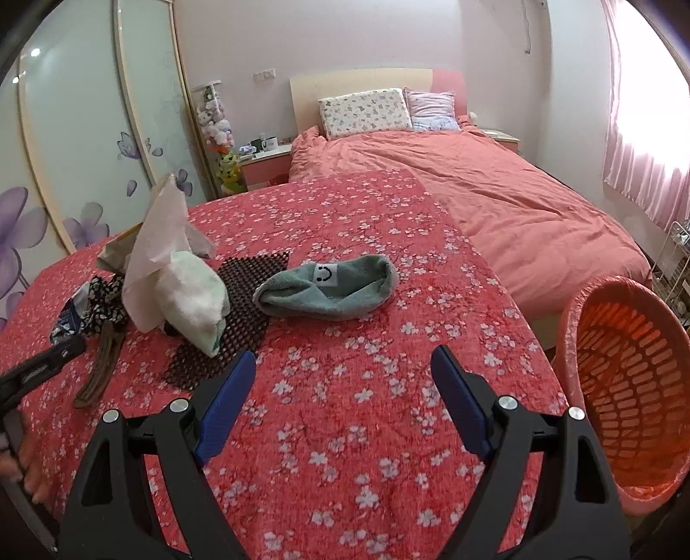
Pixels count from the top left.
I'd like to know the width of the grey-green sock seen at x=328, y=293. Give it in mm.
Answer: I'd put it at 43 mm.
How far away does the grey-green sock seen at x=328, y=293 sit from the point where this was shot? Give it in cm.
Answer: It's 19.7 cm away.
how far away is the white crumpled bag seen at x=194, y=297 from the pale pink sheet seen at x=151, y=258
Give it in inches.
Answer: roughly 1.7 in
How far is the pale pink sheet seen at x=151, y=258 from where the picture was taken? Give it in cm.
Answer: The depth is 15.1 cm.
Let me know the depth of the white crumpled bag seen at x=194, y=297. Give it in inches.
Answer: 6.7 in.
